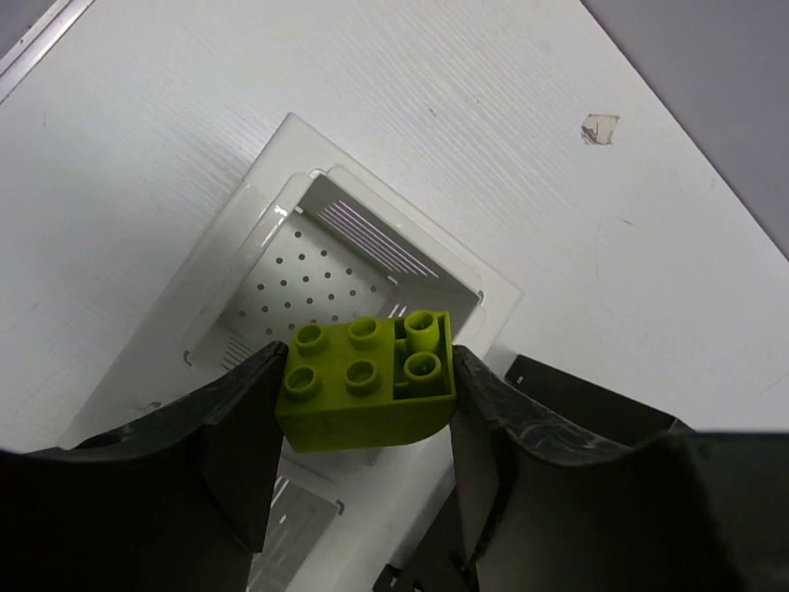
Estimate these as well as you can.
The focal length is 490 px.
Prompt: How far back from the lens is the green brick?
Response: 4.8 inches

